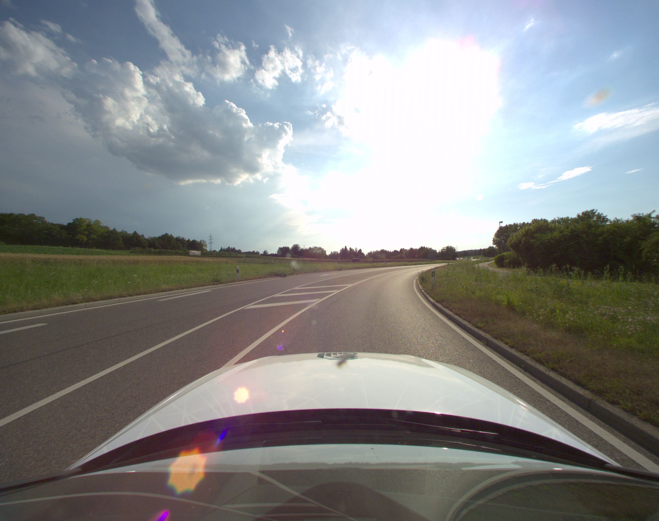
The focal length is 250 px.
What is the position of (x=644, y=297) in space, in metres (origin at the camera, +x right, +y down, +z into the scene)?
(6.74, 0.82, 5.35)

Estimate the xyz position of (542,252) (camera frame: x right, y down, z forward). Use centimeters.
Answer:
(1517, -48, 1791)

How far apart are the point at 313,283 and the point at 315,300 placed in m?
7.18

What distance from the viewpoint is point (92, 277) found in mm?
11525

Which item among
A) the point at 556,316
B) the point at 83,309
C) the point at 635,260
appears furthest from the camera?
the point at 635,260

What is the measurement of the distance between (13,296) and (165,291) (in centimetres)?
408

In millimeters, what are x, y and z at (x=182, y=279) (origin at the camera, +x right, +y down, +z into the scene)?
(-9041, 1234, 14679)

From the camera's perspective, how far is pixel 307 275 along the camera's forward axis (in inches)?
965

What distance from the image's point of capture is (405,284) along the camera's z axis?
1561 centimetres

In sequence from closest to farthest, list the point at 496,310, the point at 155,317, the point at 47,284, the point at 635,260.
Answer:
the point at 496,310, the point at 155,317, the point at 47,284, the point at 635,260

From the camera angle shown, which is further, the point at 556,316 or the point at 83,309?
the point at 83,309

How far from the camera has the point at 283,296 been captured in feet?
34.1

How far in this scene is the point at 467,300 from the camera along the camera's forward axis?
776cm

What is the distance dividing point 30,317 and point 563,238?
82.4 ft

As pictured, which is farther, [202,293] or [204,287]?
[204,287]

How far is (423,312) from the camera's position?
7.40 meters

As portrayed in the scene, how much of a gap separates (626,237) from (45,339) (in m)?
22.4

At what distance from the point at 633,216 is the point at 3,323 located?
24.5m

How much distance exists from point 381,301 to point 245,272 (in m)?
15.1

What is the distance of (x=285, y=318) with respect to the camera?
6.44 m

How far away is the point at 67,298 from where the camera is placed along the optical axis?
8.35 metres

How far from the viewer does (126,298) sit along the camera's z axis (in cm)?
898

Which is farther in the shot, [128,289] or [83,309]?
[128,289]
